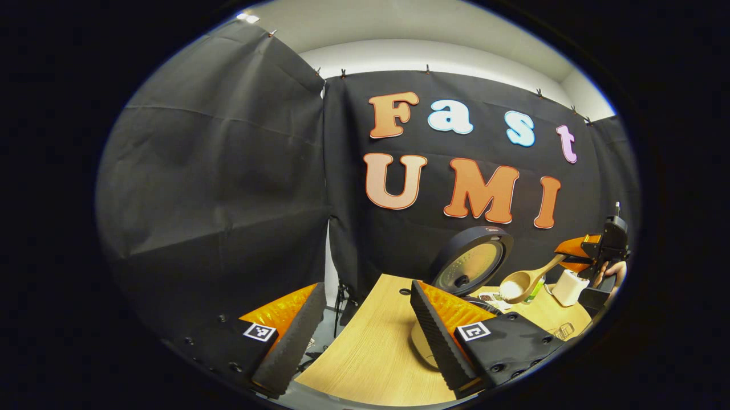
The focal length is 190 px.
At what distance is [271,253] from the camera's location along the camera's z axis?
63.0 centimetres

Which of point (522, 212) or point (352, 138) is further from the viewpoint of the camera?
point (352, 138)

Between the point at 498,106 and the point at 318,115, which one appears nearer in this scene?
the point at 498,106

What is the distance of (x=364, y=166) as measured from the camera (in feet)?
3.248

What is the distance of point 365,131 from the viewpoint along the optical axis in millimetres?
932

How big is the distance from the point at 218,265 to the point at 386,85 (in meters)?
1.260

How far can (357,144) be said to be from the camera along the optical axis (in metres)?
0.981

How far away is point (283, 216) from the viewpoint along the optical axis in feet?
2.267

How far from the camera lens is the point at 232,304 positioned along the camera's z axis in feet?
1.391

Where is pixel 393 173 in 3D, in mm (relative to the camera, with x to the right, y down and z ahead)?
(143, -196, 911)

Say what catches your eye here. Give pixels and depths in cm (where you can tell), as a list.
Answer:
- rice cooker [471, 266]: 37.8 cm
- wooden spoon [523, 282]

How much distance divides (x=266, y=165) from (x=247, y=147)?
121 millimetres

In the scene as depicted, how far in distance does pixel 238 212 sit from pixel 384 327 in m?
0.641

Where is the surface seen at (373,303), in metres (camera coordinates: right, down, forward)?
(0.031, 0.433, 0.632)

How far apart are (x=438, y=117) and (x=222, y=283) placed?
48.26 inches

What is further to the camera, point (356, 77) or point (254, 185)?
point (356, 77)

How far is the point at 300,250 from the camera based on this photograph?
2.704 ft

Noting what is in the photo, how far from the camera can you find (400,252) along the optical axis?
0.955 m
